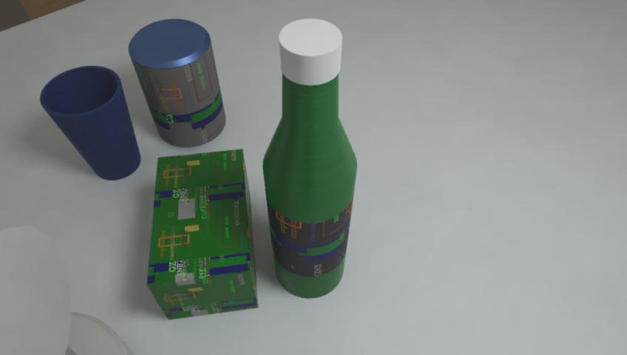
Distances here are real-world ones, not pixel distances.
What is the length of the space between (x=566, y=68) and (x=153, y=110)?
1.618 feet

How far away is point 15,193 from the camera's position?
443 mm

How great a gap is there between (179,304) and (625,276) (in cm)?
37.4

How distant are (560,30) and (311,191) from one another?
0.53 m

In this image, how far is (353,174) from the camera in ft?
0.92

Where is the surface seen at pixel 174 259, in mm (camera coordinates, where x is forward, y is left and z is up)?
(328, 100, -59)

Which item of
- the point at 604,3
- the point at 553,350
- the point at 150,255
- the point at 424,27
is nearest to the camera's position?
the point at 150,255

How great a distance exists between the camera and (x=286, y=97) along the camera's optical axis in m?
0.24

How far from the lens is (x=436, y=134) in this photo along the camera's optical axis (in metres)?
0.50

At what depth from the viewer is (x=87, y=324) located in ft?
1.08

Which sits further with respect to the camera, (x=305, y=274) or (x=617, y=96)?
(x=617, y=96)

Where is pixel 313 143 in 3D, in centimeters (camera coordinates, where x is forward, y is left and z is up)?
(25.1, 0.0, 1.9)

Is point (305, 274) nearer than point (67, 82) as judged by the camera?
Yes

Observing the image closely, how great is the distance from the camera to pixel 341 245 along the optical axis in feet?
1.09

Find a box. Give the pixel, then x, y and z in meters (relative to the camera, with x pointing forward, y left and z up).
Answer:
[202,236], at (0.341, 0.083, -0.044)

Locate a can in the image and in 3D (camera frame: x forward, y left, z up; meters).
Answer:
[179, 80], at (0.410, 0.120, 0.087)

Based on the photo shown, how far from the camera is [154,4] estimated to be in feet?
2.14

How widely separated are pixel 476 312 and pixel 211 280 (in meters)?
0.21

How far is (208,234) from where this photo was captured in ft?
1.12
